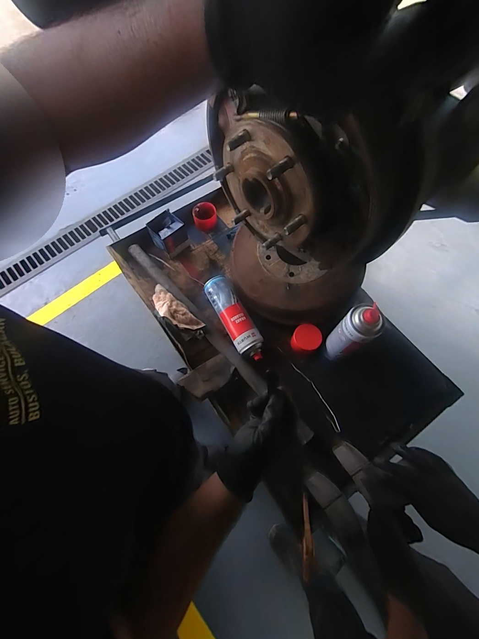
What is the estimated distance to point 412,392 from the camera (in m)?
0.631

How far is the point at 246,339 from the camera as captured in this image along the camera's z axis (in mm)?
622

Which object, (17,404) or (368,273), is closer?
(17,404)

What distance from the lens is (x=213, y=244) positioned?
796mm

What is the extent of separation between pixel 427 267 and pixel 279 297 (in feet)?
5.405

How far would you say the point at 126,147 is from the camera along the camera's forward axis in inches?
10.51

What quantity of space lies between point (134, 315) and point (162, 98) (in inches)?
59.94

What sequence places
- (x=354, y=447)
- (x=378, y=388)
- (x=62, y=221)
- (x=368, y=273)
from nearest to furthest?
(x=354, y=447), (x=378, y=388), (x=368, y=273), (x=62, y=221)

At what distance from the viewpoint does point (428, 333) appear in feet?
5.307

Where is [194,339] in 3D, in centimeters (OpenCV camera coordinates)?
(-10.9, 4.9, 68.3)

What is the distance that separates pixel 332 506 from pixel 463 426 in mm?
1070

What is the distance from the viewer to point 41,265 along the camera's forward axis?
1.732m

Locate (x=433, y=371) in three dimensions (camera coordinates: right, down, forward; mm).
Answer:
(439, 118, 630)

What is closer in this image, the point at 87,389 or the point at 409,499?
the point at 409,499

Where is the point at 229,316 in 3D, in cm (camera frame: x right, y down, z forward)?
(-2.4, -0.8, 64.6)

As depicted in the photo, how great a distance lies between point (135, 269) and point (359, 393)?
2.198ft

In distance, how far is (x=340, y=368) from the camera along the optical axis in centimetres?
73.3

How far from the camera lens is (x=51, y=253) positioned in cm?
178.5

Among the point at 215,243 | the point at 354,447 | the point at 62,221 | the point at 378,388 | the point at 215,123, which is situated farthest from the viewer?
the point at 62,221

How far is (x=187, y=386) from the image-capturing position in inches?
23.27

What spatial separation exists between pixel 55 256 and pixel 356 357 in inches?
73.32

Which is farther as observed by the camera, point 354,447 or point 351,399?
point 351,399

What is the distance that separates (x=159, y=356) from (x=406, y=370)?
1.192m
